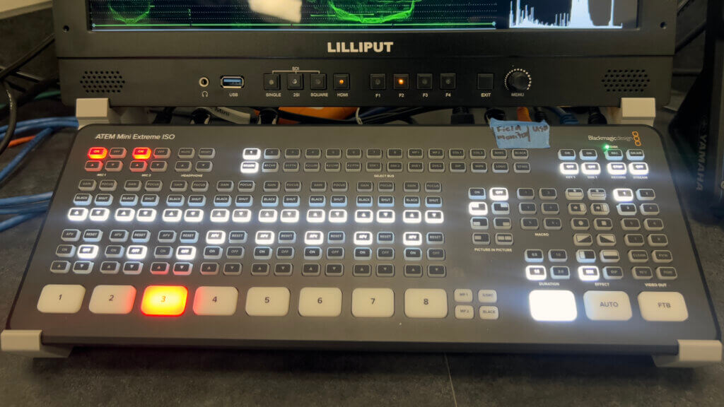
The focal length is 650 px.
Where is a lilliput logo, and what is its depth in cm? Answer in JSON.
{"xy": [360, 47], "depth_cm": 42.1}
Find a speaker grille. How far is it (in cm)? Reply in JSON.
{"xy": [626, 80], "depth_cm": 41.9}
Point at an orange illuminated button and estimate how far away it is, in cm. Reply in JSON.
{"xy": [164, 299], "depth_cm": 35.0}
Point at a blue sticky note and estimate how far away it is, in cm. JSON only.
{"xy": [520, 134], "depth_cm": 40.0}
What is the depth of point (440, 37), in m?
0.417
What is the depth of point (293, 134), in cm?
41.0
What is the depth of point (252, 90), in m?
0.429
